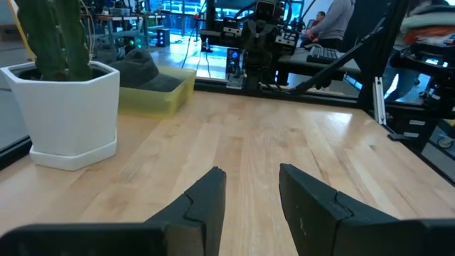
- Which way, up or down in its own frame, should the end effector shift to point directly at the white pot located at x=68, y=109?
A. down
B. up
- A
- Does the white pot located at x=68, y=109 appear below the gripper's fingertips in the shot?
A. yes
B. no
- B
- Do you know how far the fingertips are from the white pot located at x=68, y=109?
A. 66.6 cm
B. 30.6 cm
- B
